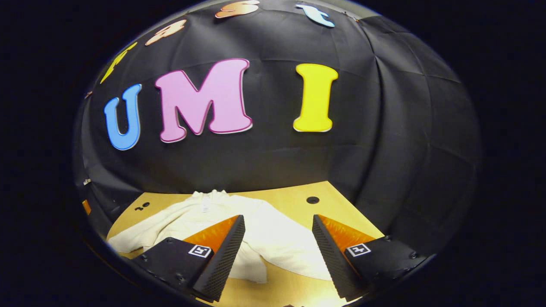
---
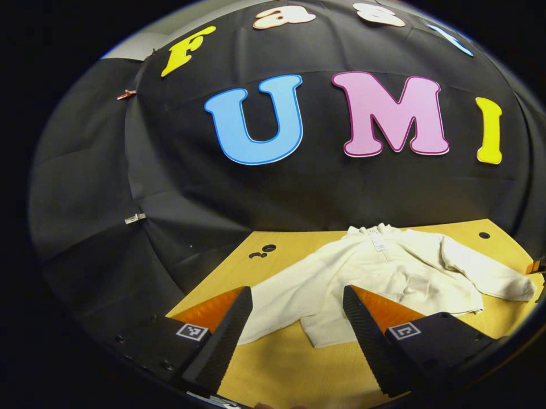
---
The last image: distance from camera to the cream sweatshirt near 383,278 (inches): 14.3
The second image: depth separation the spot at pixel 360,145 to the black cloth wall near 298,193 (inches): 6.5
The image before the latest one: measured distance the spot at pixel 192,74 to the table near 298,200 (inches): 27.1
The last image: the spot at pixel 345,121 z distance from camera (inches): 17.5
